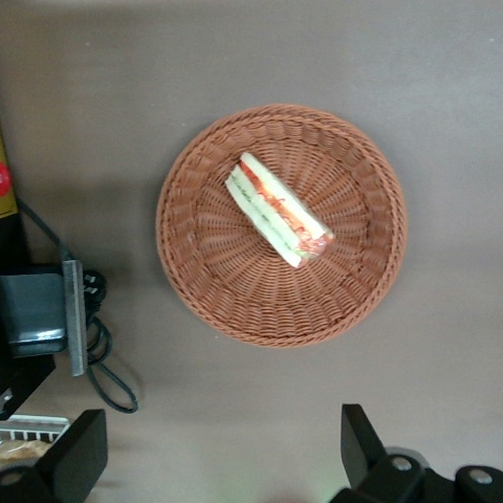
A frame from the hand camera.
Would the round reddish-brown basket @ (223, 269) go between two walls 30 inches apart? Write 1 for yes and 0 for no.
1
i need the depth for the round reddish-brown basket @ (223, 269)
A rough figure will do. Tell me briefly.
21 inches.
